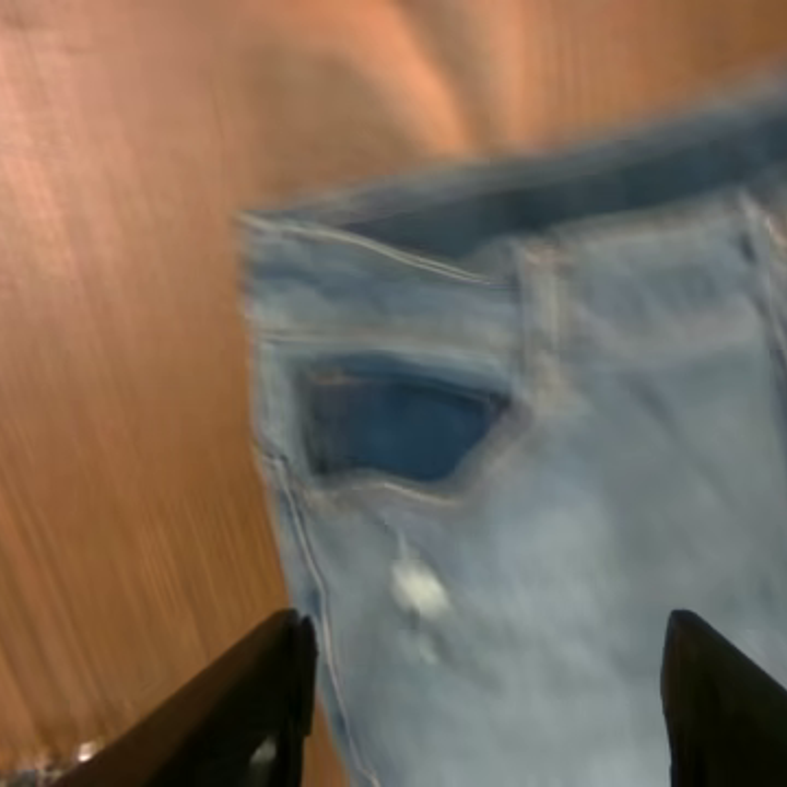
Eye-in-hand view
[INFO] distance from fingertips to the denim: 21.9 centimetres
